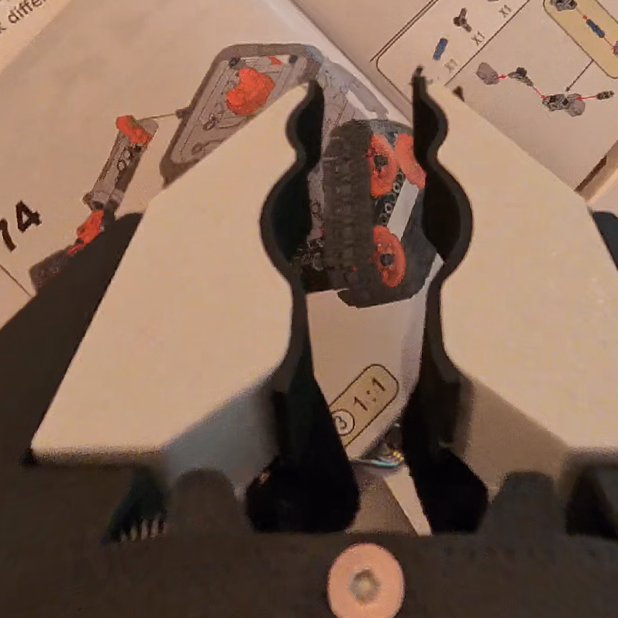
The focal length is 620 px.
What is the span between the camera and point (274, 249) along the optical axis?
8.9 cm

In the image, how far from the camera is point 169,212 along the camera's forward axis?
95 mm

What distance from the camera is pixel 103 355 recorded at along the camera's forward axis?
0.08 m

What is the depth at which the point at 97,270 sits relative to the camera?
0.289 ft

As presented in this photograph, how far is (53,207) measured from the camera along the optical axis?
0.15 m

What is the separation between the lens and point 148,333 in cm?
8.0

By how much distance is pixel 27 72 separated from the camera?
145mm

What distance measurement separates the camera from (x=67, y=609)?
0.188 feet
